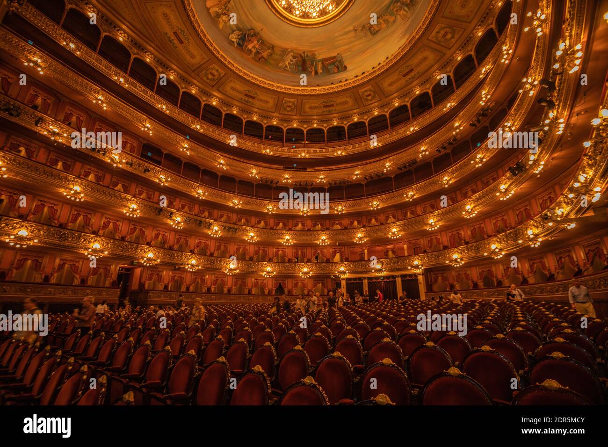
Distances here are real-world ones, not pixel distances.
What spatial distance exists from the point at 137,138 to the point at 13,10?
692 cm

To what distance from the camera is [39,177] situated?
1113 centimetres

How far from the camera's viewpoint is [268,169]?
836 inches

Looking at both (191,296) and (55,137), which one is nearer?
(55,137)

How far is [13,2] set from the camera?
10031mm

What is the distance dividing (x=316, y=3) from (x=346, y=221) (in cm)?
1701

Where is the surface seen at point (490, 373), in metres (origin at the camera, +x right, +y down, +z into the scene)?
(1.71, 1.38, 2.34)

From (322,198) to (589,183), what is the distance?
56.7 feet

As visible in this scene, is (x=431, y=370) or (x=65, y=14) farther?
(x=65, y=14)

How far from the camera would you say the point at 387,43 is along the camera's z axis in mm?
18672

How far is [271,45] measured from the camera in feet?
65.8

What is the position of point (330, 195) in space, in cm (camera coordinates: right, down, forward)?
(243, -251, 2300)

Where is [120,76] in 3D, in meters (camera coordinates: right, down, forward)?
(-10.69, -8.53, 14.84)

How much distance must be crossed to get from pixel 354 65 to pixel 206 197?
15655 millimetres

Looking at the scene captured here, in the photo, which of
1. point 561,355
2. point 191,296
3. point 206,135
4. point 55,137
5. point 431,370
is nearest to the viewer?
point 561,355

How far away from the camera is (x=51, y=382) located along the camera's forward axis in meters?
2.84

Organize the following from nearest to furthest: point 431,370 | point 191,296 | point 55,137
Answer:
point 431,370
point 55,137
point 191,296

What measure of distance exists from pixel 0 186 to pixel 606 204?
21674mm

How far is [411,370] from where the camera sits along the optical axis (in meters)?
2.90

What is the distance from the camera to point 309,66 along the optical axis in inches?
836

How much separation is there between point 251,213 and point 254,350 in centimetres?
1683

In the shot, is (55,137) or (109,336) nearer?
(109,336)

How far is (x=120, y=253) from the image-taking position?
1352 cm
